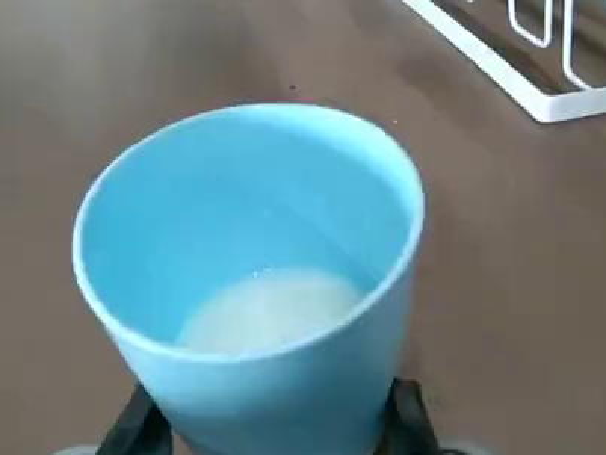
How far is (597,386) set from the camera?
17.4cm

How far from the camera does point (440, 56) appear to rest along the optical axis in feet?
1.137

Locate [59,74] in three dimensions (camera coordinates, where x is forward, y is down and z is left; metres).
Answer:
(0.377, -0.099, 0.158)

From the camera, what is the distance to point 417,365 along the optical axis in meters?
0.186

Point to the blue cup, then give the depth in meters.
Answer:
[268,301], 0.162 meters

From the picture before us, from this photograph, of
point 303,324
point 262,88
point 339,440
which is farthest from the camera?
point 262,88

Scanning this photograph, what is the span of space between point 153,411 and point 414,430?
0.189 feet

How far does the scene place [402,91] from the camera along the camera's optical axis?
31.9 cm

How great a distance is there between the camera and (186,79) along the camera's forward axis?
1.163 ft

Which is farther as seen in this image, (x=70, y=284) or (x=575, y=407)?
(x=70, y=284)

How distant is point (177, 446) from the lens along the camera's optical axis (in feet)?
0.567

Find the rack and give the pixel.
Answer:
(585, 27)

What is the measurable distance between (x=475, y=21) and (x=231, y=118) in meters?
0.294

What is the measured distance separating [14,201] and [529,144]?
242 mm

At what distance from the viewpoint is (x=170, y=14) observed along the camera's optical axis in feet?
1.455

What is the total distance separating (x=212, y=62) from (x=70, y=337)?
21.8cm

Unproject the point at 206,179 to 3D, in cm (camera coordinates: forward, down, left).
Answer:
(14.6, -1.2, 2.4)

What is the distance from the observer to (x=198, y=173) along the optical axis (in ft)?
0.473

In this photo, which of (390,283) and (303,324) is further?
(303,324)
